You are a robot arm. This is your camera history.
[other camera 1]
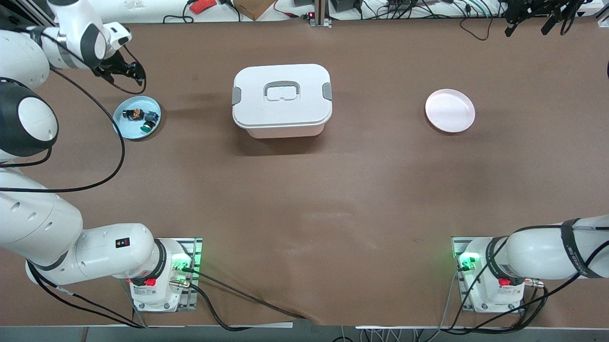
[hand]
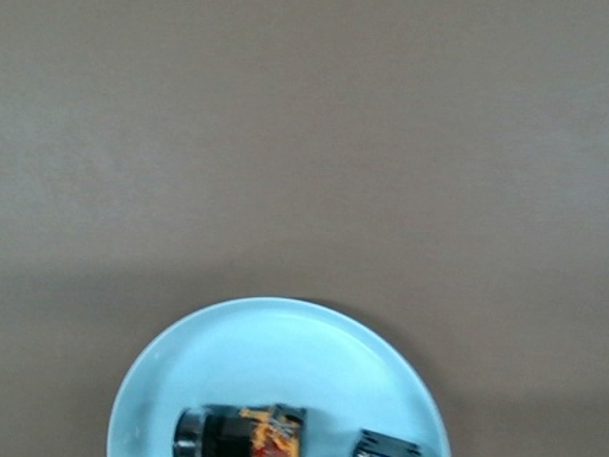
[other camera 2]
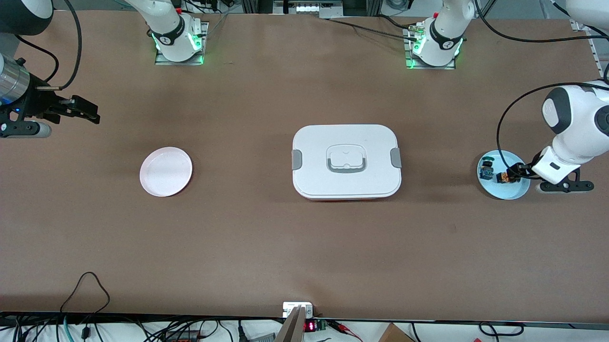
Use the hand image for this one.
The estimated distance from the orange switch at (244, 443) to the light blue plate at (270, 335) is 6 cm.
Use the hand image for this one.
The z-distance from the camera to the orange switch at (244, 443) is 27 cm.
